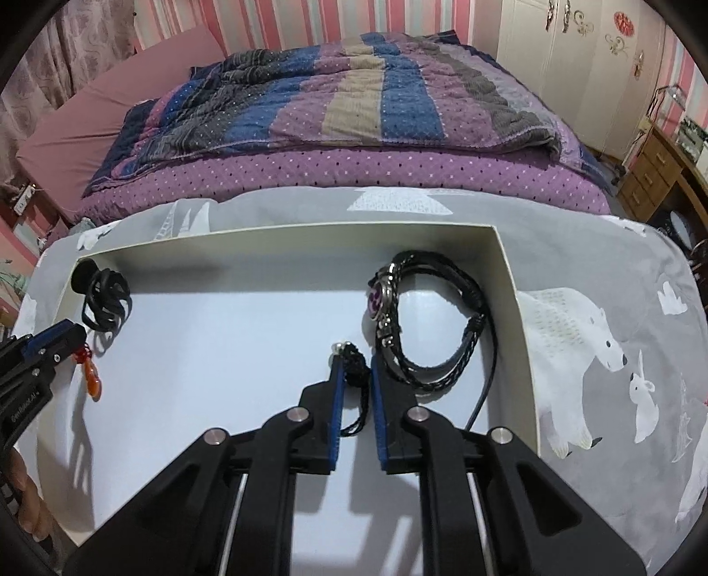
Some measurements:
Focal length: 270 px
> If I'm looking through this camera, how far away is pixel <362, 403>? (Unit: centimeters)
Its depth is about 12.0 cm.
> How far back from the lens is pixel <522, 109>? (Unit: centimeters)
Close to 63.5 cm.
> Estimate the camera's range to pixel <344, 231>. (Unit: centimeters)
13.7 cm or so.
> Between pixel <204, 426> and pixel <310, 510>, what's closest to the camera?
The nearer one is pixel <310, 510>.
